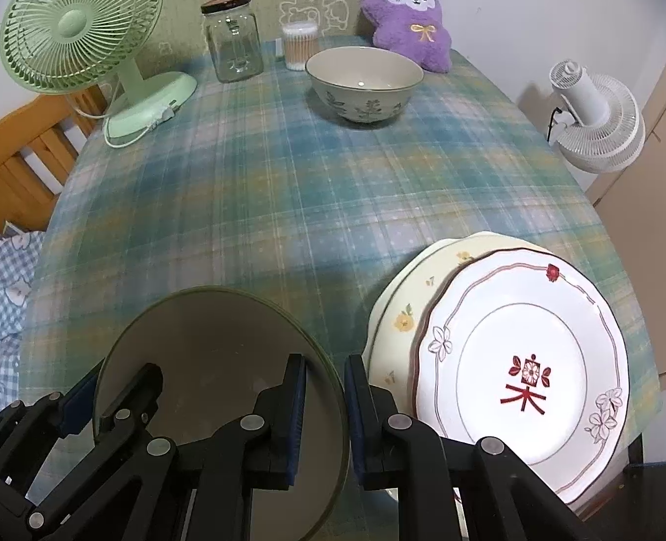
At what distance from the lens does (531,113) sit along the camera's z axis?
25.88 inches

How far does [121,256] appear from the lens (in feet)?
0.792

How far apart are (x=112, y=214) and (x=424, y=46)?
1.610ft

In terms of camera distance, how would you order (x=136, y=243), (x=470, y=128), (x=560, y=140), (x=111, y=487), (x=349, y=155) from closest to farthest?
(x=111, y=487)
(x=136, y=243)
(x=349, y=155)
(x=470, y=128)
(x=560, y=140)

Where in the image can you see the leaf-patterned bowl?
(364, 84)

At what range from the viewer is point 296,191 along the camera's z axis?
272 mm

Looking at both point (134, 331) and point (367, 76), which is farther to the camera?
point (367, 76)

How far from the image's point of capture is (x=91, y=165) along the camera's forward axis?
0.314 meters

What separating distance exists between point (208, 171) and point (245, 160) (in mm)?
41

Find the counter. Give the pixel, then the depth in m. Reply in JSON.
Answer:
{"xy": [251, 206], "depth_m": 0.264}

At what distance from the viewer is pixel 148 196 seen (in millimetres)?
276

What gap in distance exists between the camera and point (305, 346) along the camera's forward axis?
0.116 meters

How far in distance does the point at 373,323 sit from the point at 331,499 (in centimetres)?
10.7

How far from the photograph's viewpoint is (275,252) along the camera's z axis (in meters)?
0.241

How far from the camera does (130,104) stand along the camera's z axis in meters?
0.347

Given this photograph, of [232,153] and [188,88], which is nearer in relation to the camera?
[232,153]

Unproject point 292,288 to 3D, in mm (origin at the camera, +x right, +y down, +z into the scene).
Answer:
(-30, 14, 227)

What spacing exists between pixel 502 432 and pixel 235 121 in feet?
1.343

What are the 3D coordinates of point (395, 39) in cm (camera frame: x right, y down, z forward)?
(10.0, -36.0, 36.2)
